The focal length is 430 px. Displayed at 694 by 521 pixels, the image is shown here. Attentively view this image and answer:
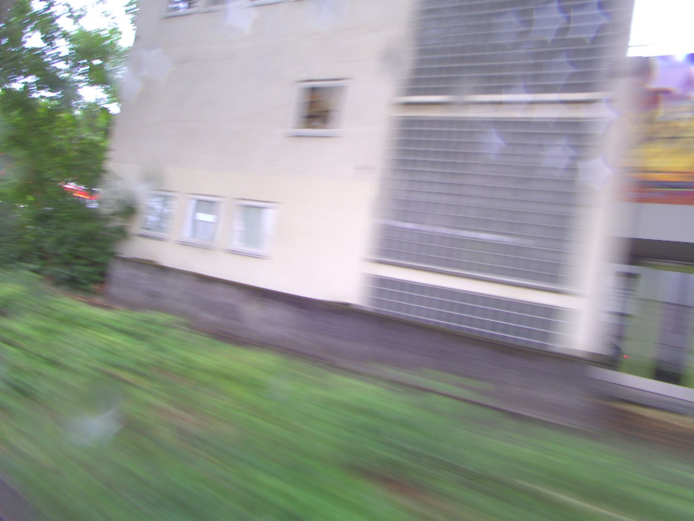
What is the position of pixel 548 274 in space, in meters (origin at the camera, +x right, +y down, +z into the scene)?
(3.46, 0.23, 7.35)

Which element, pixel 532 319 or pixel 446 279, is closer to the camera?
pixel 532 319

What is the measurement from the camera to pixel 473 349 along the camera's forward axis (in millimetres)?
5767

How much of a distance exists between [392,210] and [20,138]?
33.0 feet

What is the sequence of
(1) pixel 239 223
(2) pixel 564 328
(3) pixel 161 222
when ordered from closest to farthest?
(2) pixel 564 328 → (1) pixel 239 223 → (3) pixel 161 222

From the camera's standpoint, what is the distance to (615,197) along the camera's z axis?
6.98 metres

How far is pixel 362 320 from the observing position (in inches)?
264

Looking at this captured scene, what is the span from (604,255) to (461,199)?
257 centimetres

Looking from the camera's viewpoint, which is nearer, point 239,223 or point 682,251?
point 682,251

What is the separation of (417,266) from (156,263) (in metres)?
5.89

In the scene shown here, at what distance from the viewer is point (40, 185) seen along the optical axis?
1237 centimetres

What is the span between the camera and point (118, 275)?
10068mm

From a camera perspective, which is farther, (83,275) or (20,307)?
(83,275)

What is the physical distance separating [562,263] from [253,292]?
5489 mm

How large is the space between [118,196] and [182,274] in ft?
15.6

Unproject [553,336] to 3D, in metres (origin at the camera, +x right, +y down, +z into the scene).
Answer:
(3.49, 1.24, 7.21)

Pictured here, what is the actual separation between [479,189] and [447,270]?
1.58m

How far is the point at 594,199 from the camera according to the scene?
710 cm

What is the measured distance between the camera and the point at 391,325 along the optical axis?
6.46m

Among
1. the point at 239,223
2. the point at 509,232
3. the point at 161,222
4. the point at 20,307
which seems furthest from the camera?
the point at 161,222

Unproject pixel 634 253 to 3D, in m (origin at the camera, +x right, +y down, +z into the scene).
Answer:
(5.62, -0.12, 8.37)

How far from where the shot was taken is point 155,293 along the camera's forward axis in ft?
30.5

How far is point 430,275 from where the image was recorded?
821 centimetres
